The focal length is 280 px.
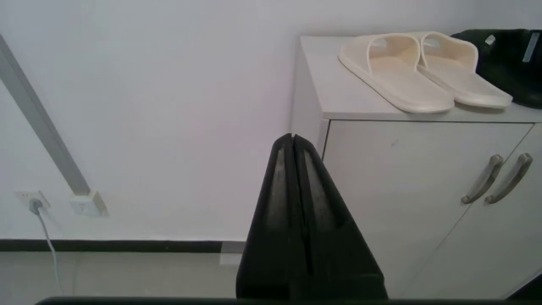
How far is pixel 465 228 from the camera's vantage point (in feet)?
1.291

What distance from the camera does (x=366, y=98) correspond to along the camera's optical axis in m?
0.276

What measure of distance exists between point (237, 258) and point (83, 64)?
1.981 ft

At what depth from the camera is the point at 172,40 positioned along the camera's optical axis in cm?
44.2

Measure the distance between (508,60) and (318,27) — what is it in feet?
0.844

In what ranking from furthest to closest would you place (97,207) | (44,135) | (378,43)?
1. (97,207)
2. (44,135)
3. (378,43)

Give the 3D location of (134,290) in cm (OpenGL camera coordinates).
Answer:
(-36.4, -36.0, -72.6)

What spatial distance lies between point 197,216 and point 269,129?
0.324m

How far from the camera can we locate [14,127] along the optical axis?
0.526 metres

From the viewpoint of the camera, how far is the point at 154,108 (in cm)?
51.4

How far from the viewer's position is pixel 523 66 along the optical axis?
31.9cm

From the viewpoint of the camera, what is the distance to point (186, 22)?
0.428m

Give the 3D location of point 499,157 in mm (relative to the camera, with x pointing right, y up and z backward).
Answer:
(253, -2, -301)

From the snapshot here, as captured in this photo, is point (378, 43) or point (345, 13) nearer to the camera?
point (378, 43)

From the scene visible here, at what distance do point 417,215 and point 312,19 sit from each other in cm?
33.1

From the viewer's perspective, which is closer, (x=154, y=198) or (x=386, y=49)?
(x=386, y=49)

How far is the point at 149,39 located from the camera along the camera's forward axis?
44.0 cm

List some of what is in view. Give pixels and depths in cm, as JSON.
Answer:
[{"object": "cabinet", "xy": [398, 186], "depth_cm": 32.5}]
